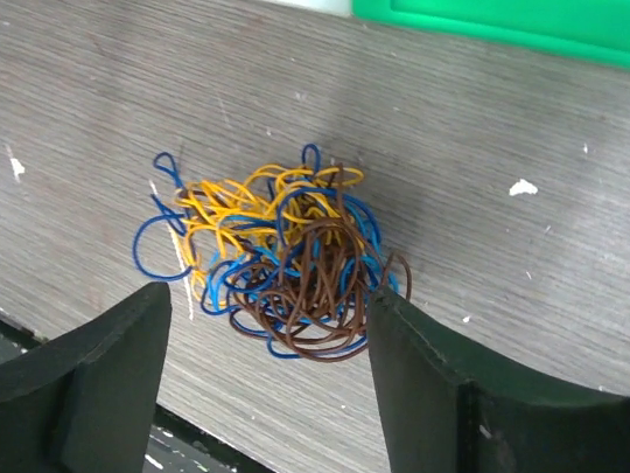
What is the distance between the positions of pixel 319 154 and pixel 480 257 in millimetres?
86

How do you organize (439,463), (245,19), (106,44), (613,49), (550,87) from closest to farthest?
(439,463), (613,49), (550,87), (245,19), (106,44)

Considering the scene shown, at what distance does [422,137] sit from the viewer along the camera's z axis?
8.90 inches

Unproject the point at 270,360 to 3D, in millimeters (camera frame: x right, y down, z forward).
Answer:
(-25, 66, 269)

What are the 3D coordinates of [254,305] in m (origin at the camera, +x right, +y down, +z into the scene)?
(-0.024, 0.027, 0.200)

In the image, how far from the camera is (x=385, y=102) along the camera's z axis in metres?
0.228

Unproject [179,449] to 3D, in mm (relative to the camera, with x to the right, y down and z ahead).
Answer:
(-82, 128, 297)

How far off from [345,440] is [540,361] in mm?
104

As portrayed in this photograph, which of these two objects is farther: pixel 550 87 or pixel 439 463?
pixel 550 87

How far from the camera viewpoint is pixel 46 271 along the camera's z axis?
30.3 centimetres

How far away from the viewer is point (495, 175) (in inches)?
8.71

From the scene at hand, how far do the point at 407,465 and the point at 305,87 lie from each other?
0.176m

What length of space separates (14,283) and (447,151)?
27.6cm

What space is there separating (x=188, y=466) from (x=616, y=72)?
0.966 feet

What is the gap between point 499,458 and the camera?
0.066 m

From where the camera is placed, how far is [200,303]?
0.274 meters

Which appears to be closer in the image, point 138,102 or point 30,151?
point 138,102

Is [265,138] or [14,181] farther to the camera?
[14,181]

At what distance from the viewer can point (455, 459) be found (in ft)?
0.267

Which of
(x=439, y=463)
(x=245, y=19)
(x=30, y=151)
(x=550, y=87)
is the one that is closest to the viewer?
(x=439, y=463)

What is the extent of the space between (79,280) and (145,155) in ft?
0.301

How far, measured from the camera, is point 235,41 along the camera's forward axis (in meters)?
0.241

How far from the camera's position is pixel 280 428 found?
0.275 m
